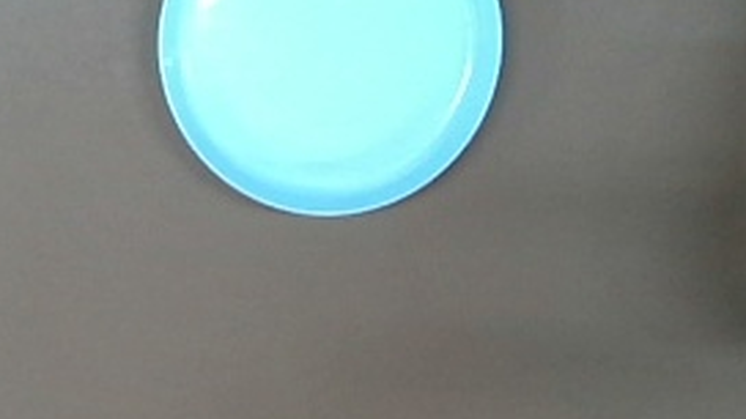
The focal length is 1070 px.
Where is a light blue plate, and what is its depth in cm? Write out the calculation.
Pixel: (330, 36)
Endpoints: (160, 41), (500, 41)
Apparent size = 500 - 160 = 340 px
Physical size: about 18.5 cm
Distance from the camera = focal length * physical size / apparent size = 1070 * 18.5 / 340 = 58.2 cm
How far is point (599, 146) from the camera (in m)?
0.598
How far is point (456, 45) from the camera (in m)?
0.583
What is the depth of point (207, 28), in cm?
58.7
